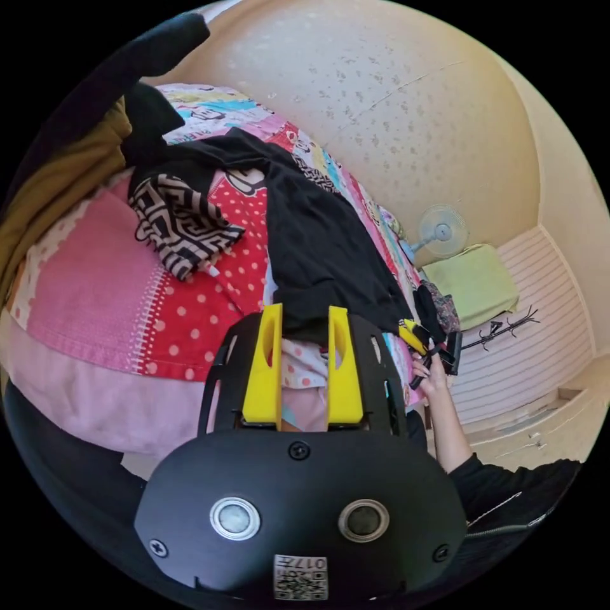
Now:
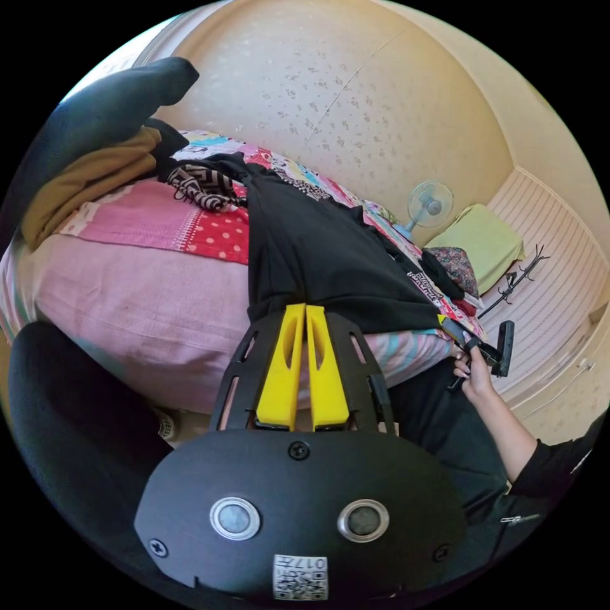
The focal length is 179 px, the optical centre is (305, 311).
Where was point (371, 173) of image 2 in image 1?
[395, 182]
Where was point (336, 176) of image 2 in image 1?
[359, 174]
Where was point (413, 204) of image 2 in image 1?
[425, 225]
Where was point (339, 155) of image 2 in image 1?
[369, 154]
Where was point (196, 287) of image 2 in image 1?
[165, 418]
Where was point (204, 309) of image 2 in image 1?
[177, 436]
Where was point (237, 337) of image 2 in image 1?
hidden
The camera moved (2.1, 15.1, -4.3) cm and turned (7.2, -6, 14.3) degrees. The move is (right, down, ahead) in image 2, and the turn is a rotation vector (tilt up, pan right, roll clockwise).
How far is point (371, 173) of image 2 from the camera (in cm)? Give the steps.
Same point in image 1: (395, 182)
Lens distortion: too large to triangulate
Depth: about 141.9 cm
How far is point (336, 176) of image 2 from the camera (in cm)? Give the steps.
Same point in image 1: (359, 174)
Lens distortion: too large to triangulate
Depth: about 143.1 cm
